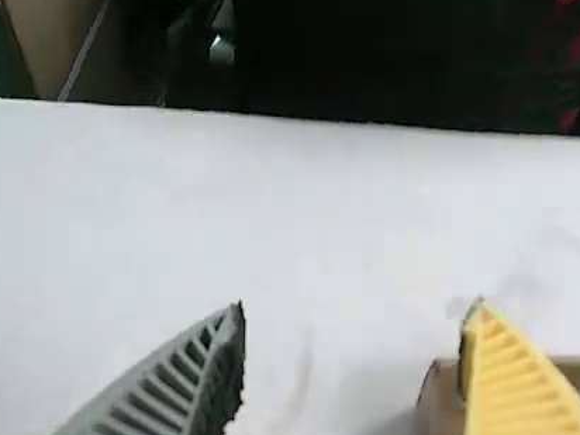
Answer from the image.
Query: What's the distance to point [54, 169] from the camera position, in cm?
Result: 44.1 centimetres, roughly.
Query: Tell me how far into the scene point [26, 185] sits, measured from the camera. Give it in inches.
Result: I'd say 16.9 inches.
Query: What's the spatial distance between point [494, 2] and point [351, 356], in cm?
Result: 37.7 centimetres or so.
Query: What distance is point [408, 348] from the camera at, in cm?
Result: 36.6 centimetres.
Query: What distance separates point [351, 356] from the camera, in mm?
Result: That's 361 millimetres.
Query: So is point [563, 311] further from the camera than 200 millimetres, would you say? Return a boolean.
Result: True
